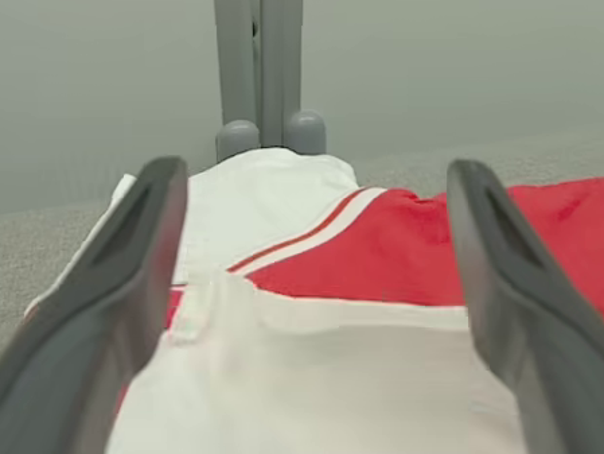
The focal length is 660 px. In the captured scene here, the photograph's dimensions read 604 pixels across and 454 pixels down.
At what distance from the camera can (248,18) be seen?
0.56 m

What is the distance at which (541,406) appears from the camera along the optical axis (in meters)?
0.07

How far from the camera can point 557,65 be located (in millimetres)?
693

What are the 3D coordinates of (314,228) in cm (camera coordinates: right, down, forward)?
(0.6, 0.0, 29.0)

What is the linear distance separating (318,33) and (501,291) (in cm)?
53.6

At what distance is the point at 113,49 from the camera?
53.5cm

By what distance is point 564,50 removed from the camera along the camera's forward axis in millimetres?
682

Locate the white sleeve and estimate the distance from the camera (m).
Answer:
(297,449), 0.208 m

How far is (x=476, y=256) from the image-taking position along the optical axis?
8.9cm

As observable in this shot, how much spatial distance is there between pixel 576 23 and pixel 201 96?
1.312 feet

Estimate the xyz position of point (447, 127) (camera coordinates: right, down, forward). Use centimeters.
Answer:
(15.7, -10.8, 69.9)

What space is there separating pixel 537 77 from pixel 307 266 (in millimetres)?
528

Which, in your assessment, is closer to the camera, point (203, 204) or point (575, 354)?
point (575, 354)

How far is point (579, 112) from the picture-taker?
745mm

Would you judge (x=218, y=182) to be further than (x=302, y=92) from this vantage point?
No

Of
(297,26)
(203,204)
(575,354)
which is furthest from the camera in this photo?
(297,26)

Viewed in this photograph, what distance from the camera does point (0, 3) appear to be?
486mm

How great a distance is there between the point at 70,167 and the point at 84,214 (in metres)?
0.28
